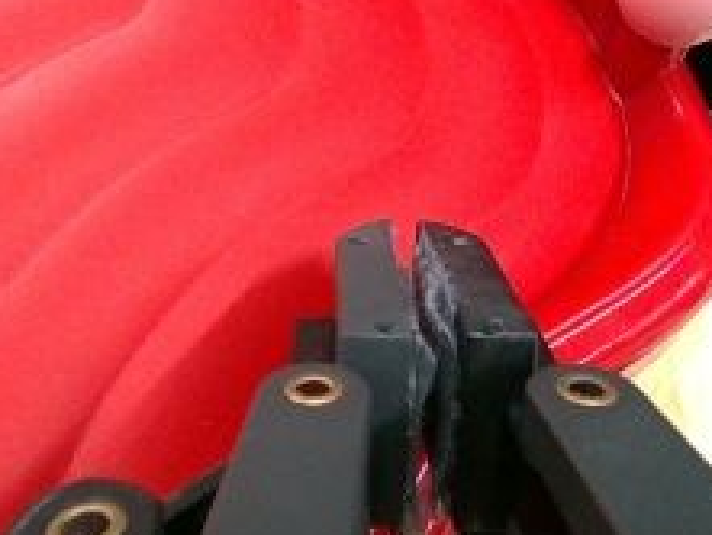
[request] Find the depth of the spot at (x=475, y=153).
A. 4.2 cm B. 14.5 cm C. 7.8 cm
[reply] B. 14.5 cm
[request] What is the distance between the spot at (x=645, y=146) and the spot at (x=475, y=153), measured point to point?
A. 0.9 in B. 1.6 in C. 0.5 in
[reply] B. 1.6 in
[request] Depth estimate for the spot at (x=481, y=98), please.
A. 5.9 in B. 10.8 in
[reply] A. 5.9 in
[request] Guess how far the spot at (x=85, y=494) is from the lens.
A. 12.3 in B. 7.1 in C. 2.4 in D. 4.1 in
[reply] C. 2.4 in
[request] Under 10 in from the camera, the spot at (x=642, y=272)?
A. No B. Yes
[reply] B. Yes
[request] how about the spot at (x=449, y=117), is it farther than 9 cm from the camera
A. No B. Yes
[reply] B. Yes
